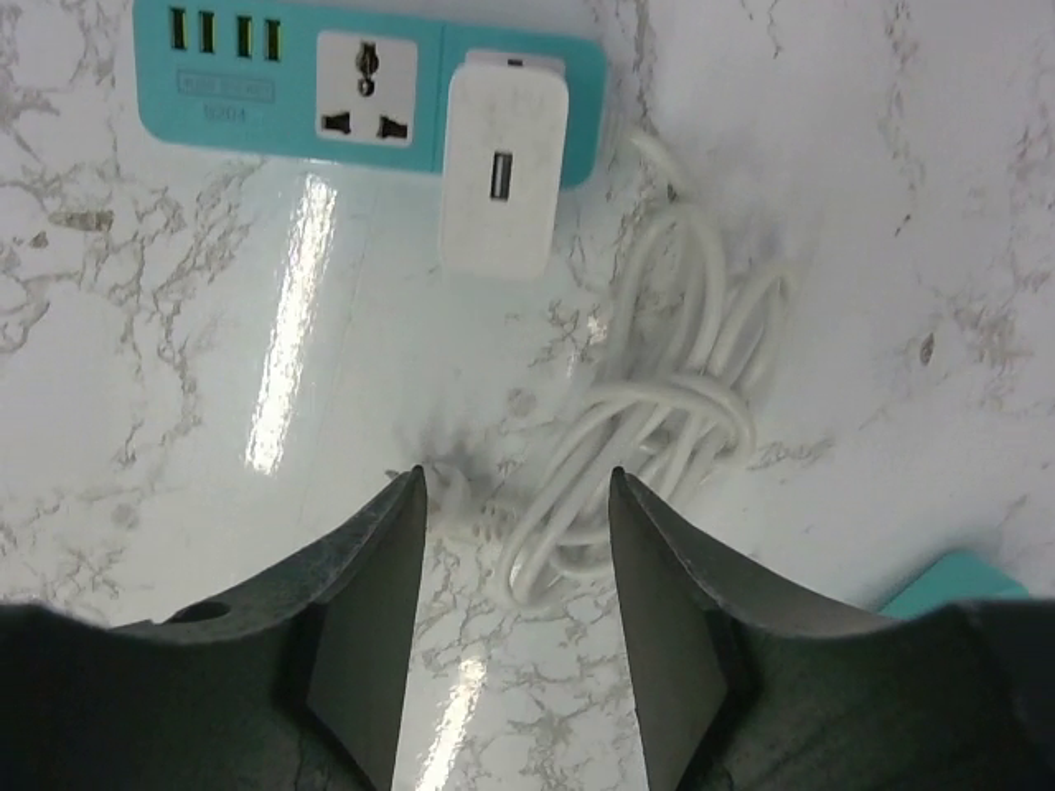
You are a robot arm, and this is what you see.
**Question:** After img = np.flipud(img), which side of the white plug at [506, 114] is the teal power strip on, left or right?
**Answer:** Left.

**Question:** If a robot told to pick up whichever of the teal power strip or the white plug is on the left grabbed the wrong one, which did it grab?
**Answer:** The white plug.

